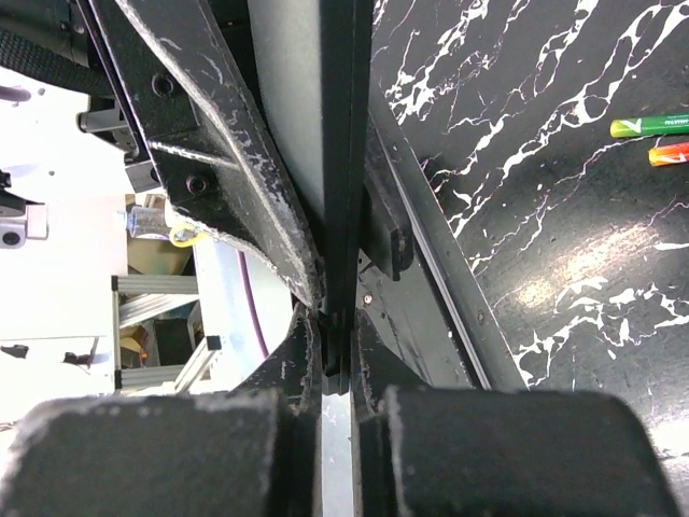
Query: Between the surface at (139,408) and the surface at (132,267), how far is it?
[A] 280.4 cm [B] 137.0 cm [C] 66.9 cm
Result: [A] 280.4 cm
Query: Between the surface at (374,287) and the surface at (515,326), how far is it?
[A] 8.8 cm [B] 2.7 cm [C] 15.8 cm [D] 4.9 cm
Result: [C] 15.8 cm
Query: Between the surface at (542,125) and the surface at (17,364), how far is it?
[A] 466.1 cm [B] 248.2 cm
Result: [B] 248.2 cm
Query: Let me know the depth of the surface at (132,267).
[A] 386.8 cm [B] 252.6 cm
Result: [B] 252.6 cm
